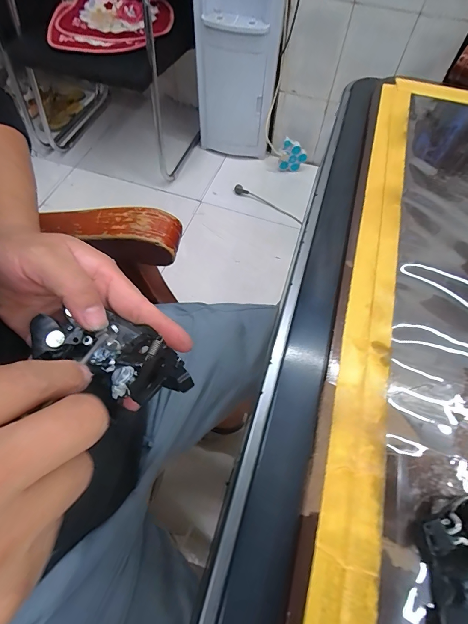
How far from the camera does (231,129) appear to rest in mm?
1518

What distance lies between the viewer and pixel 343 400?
0.218 meters

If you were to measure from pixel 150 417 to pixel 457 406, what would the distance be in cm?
32.5

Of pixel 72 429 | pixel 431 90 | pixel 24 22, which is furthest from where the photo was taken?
pixel 24 22

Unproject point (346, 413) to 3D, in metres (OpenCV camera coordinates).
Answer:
(0.072, 0.065, 0.215)

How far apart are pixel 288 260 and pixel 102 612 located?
113.4 cm

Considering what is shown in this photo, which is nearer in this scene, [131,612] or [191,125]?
[131,612]

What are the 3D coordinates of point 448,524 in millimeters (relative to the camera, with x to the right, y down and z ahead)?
(110, 110, 173)

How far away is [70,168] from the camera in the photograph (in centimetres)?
157.4

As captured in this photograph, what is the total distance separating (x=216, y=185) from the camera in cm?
150.2

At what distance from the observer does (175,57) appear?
1.500m

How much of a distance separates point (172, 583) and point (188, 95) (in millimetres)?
2041

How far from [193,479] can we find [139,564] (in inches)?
22.72

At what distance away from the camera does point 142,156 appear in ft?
6.264

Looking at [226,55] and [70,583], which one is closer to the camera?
[70,583]

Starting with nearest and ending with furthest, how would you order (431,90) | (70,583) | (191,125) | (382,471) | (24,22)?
(382,471) < (70,583) < (431,90) < (24,22) < (191,125)

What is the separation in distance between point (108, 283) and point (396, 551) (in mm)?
240

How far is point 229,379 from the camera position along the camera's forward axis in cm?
42.4

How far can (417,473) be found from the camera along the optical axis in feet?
0.653

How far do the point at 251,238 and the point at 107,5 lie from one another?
1.204 m

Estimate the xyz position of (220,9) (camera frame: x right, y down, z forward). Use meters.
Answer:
(-0.049, -1.097, 1.213)

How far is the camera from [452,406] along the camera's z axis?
0.219 meters

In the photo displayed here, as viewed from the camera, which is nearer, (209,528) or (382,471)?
(382,471)
